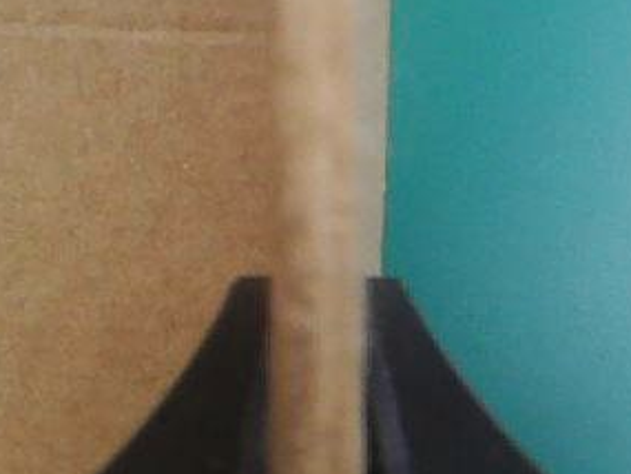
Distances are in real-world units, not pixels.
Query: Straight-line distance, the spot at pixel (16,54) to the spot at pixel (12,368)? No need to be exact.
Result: Approx. 5 centimetres
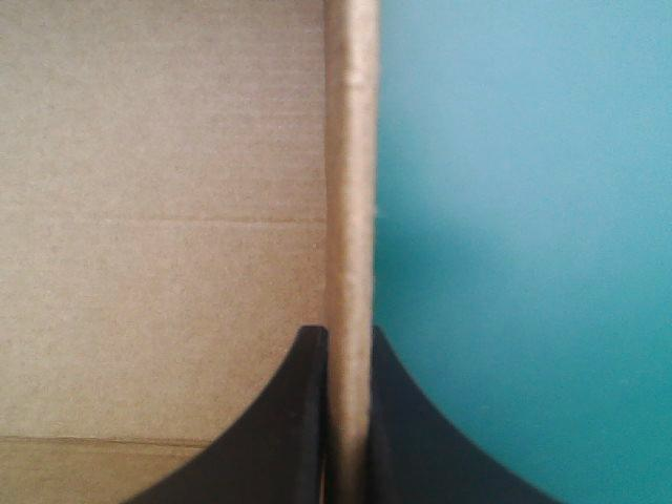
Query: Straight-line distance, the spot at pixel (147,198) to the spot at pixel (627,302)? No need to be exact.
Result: Approx. 17 centimetres
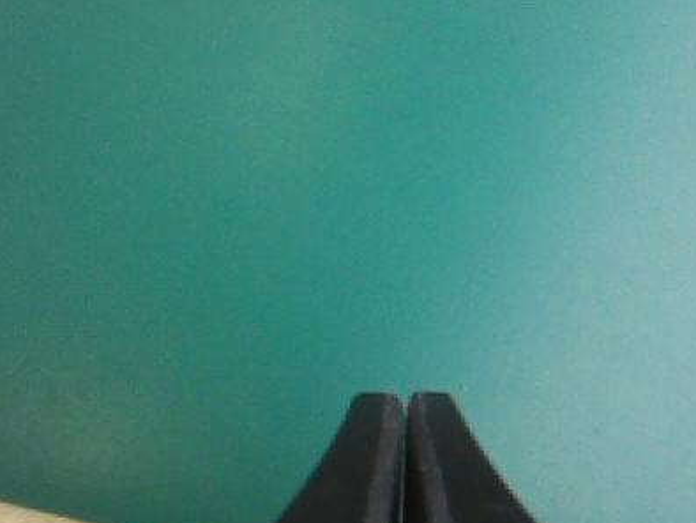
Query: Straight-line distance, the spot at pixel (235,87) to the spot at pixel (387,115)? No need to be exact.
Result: Approx. 8 centimetres
